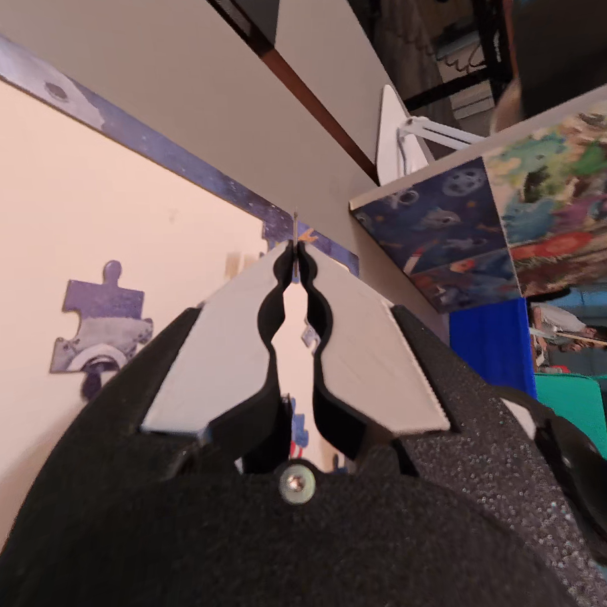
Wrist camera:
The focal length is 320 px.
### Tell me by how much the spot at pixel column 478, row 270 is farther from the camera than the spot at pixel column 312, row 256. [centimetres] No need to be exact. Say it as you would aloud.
Twenty-seven centimetres

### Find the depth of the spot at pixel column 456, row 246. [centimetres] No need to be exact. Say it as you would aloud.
Thirty-four centimetres

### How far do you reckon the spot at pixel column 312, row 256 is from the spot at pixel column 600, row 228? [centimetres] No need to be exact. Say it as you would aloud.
Thirty-five centimetres

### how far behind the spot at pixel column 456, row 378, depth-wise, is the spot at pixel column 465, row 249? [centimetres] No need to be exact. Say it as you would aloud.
Twenty-seven centimetres

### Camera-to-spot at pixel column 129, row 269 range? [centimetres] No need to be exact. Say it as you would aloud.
Thirteen centimetres

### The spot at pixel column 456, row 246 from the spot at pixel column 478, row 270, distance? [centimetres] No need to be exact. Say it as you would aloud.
Seven centimetres

